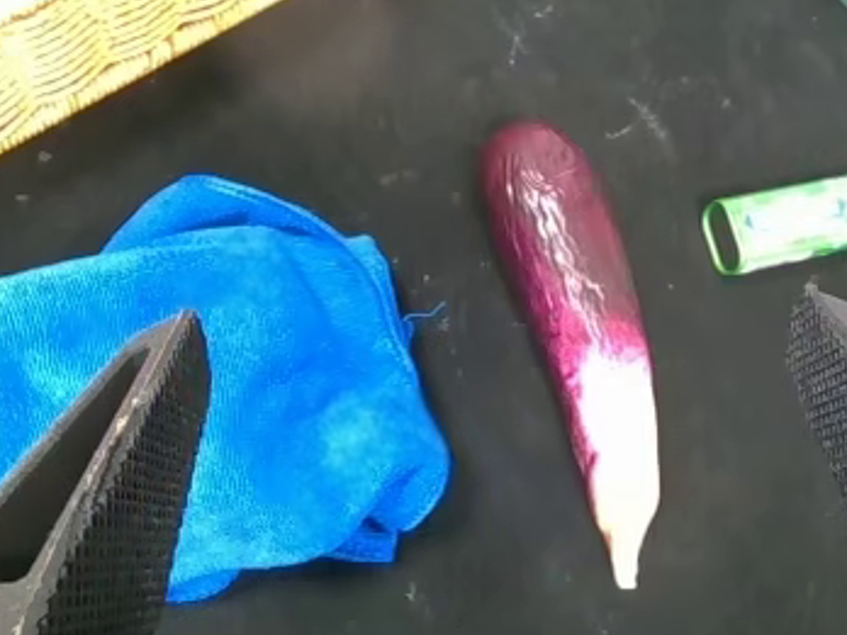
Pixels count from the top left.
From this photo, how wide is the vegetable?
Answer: 34 mm
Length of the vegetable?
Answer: 149 mm
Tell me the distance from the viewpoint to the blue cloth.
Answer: 233 mm
